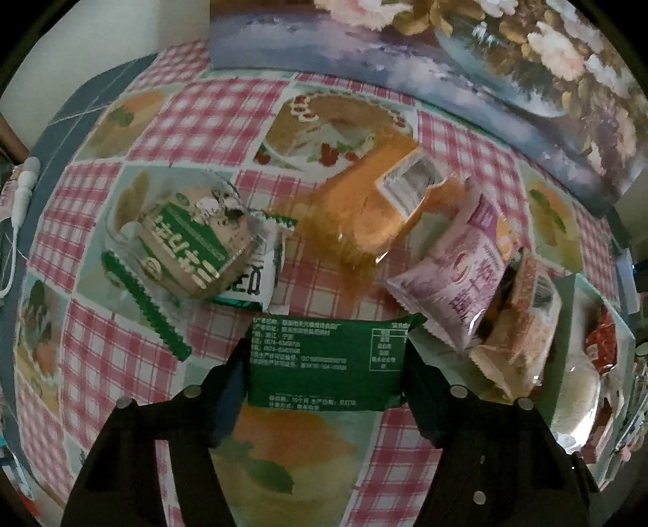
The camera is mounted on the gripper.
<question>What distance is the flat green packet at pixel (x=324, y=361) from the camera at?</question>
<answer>Approx. 9.8cm.</answer>
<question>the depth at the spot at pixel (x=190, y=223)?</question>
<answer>Approx. 9.2cm.</answer>
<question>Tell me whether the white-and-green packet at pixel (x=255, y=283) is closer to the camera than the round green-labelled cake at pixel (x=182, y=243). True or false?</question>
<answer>False.</answer>
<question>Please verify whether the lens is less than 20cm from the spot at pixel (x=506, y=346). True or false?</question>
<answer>True.</answer>
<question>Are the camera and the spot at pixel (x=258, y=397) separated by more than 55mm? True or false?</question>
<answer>True.</answer>
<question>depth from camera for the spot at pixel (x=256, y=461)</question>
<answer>Approx. 11.1cm.</answer>
